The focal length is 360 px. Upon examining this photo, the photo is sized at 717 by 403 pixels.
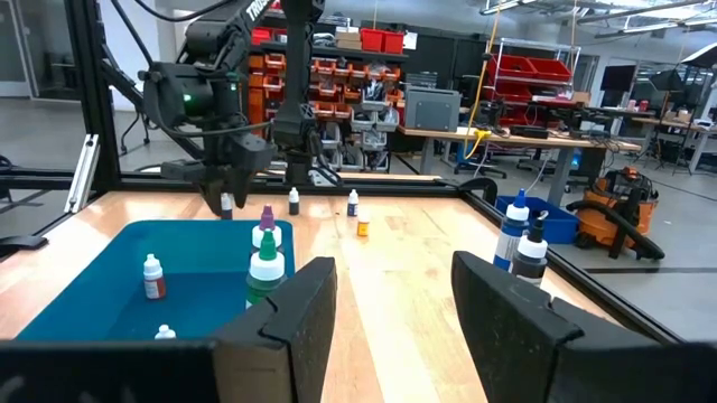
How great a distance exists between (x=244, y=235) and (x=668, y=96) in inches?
201.65

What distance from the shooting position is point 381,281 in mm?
464

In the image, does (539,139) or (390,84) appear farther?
(539,139)

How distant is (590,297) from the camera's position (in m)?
0.456

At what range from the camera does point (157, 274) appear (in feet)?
1.251

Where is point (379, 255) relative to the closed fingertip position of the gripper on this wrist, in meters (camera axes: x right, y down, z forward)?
(0.019, 0.058, 0.421)

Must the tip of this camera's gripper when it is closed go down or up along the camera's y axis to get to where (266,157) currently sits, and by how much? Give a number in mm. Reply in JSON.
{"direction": "up", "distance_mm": 85}

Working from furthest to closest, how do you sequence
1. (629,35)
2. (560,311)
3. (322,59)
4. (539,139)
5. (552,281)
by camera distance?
(629,35), (539,139), (322,59), (552,281), (560,311)

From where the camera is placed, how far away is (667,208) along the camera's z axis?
12.158 feet

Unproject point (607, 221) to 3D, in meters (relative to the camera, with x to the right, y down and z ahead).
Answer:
(1.725, 0.123, 2.494)

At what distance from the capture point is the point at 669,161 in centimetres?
471.6

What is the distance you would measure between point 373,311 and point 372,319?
0.55 inches

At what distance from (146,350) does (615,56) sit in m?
5.901

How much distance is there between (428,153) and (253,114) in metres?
1.251

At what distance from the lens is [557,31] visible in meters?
4.525

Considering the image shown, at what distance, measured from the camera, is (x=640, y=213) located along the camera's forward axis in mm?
2447

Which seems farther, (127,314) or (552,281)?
(552,281)

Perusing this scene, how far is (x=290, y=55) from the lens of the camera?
2.208ft

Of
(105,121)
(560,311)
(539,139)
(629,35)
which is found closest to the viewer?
(560,311)

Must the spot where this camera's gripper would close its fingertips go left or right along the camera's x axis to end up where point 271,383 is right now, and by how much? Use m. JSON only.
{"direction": "left", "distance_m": 0.023}

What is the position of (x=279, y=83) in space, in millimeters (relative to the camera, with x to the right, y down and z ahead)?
(-530, -800, 2415)

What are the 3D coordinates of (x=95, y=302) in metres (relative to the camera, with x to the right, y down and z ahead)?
(-0.233, 0.088, 0.318)

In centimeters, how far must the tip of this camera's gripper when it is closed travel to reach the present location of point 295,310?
4.7

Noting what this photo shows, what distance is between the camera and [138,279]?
406mm

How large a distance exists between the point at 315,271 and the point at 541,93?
4048 mm

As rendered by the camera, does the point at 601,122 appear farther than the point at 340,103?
Yes

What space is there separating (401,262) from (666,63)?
18.710 feet
